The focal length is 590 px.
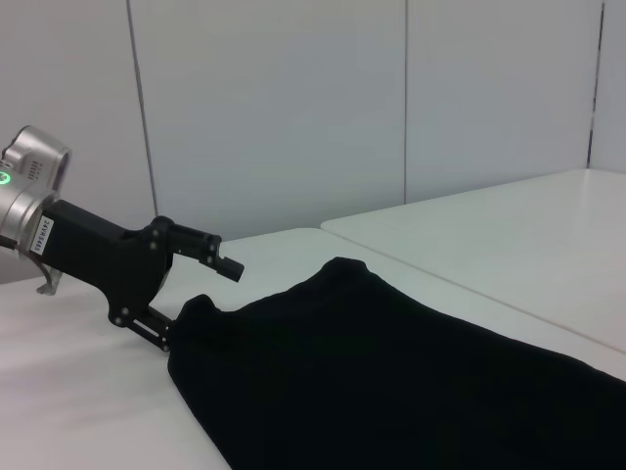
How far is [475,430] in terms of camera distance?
0.360 metres

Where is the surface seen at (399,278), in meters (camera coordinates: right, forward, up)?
(0.083, 0.611, -0.044)

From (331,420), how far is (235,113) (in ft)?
1.704

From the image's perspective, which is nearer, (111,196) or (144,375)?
(144,375)

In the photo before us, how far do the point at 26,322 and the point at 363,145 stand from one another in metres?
0.526

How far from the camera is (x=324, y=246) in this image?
731 millimetres

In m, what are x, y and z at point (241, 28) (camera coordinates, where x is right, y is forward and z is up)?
(-0.101, 0.770, 0.268)

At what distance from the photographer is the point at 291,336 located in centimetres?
47.9

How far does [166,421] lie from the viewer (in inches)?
15.16

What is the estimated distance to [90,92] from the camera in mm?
712

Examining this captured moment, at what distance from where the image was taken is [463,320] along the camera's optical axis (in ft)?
1.642

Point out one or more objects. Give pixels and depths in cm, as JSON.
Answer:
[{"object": "shirt", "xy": [411, 371], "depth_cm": 42.6}]

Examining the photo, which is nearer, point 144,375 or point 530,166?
point 144,375

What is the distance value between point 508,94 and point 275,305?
637 mm

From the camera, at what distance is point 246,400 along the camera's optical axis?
0.394 metres

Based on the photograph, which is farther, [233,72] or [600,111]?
[600,111]

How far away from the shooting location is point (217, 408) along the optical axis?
38.7 cm

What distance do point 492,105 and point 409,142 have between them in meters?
0.166
